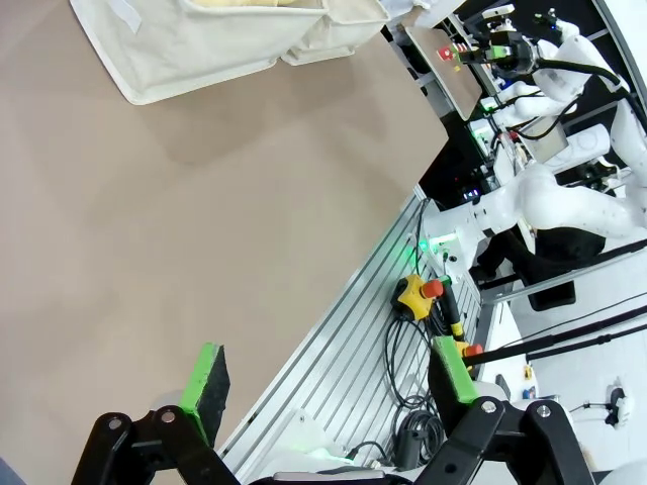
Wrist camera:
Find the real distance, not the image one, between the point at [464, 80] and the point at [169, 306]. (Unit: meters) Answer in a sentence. The point at [169, 306] lies at a distance from the point at [464, 80] of about 2.38m.
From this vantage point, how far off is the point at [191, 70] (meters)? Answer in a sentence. The point at [191, 70] sits 0.36m from the camera.
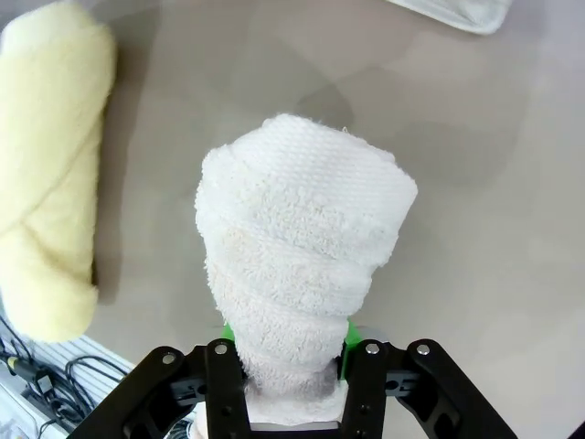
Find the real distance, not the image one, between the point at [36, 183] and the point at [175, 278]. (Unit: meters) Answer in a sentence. The point at [175, 278] lies at a distance from the point at [36, 183] of about 0.11m.
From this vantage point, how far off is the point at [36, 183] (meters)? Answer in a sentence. The point at [36, 183] sits 0.15m from the camera.
